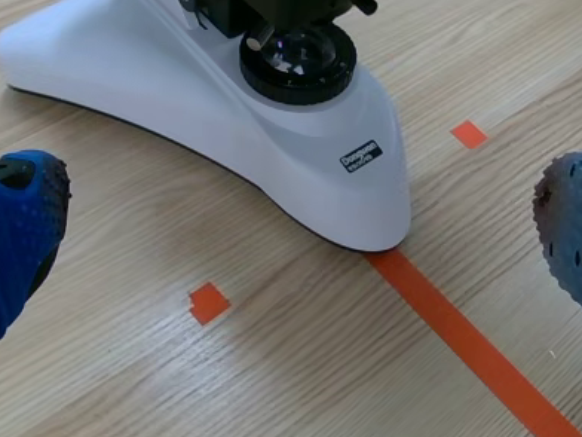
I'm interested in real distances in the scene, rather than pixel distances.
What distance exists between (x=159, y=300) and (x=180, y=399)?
5.6 centimetres

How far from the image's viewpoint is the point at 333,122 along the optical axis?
0.315m

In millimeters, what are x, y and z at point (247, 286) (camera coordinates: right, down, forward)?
(-25, 38, 333)

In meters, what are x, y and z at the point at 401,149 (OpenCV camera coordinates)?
(0.062, -0.039, 0.333)

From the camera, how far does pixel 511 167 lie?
1.299 ft

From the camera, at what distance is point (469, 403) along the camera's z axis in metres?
0.307

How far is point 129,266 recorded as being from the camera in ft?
1.096

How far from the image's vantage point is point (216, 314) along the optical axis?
323 mm

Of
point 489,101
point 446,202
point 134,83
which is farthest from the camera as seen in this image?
point 489,101

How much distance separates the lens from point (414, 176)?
0.385m

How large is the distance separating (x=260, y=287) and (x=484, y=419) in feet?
0.436

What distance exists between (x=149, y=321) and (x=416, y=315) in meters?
0.147

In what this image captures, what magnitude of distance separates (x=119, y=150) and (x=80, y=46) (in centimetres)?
7.1

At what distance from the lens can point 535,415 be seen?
306 mm

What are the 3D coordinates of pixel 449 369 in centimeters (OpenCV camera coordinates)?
(8.2, 7.9, 31.5)

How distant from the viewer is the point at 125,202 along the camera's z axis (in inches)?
14.09

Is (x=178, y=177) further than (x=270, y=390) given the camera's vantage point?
Yes

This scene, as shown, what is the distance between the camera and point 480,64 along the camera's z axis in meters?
0.451

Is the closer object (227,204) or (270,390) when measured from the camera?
(270,390)

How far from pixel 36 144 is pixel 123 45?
93mm

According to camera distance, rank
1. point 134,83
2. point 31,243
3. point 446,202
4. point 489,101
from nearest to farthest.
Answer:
1. point 31,243
2. point 134,83
3. point 446,202
4. point 489,101

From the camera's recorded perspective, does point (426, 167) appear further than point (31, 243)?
Yes

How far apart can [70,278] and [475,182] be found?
25.9cm
